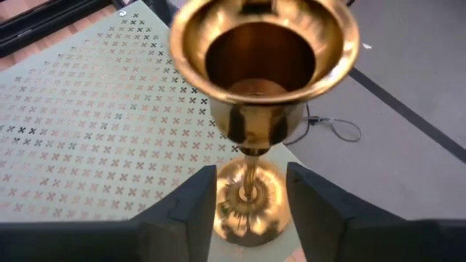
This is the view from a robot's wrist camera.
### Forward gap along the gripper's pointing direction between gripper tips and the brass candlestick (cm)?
0.7 centimetres

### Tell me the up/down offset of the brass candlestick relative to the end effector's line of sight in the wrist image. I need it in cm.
5.3 centimetres up

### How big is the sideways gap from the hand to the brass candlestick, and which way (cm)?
0.3 centimetres to the right

